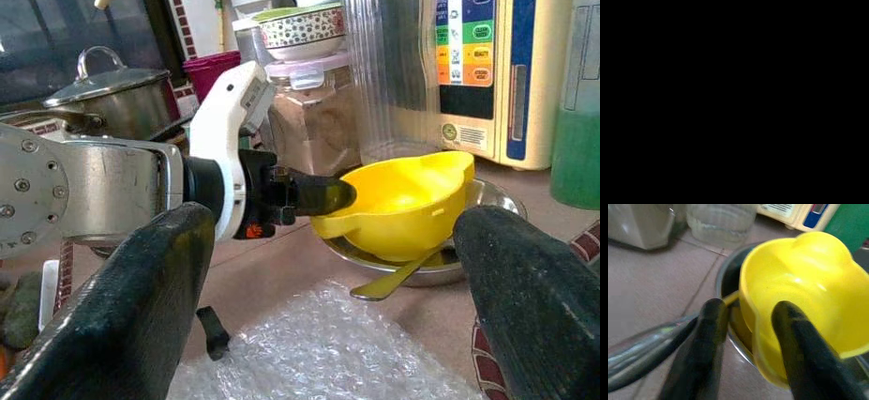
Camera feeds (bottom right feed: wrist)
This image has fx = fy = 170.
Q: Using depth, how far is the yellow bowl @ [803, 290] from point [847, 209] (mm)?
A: 124 millimetres.
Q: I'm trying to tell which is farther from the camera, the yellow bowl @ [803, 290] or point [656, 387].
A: The yellow bowl @ [803, 290].
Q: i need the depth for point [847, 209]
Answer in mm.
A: 204 millimetres.
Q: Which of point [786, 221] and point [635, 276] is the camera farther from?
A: Point [786, 221].
